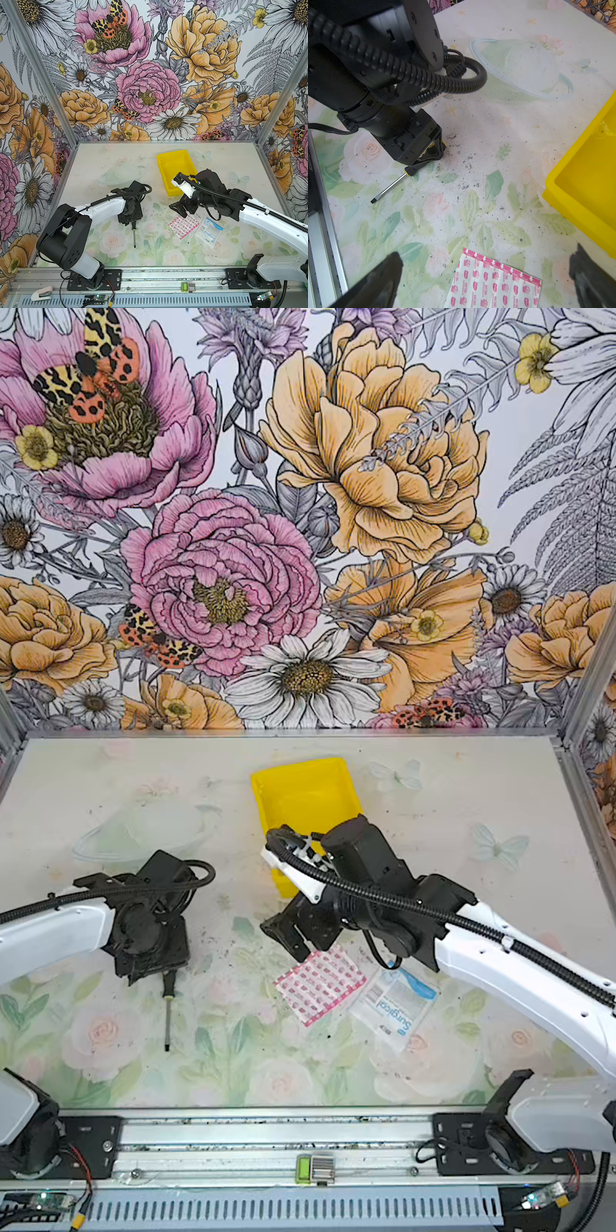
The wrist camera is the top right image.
In the left-right direction, how far is the pink-printed sheet at x=495, y=279 from the fingers?
Right by 1.5 cm.
What forward advance puts the fingertips level with the pink-printed sheet at x=495, y=279?
(A) 8.5 cm
(B) 3.1 cm
(C) 5.1 cm
(D) 14.2 cm
(A) 8.5 cm
Which way, up or down in the wrist camera picture, should the jaws move so they point straight at the pink-printed sheet at x=495, y=279?
(A) down
(B) up
(A) down
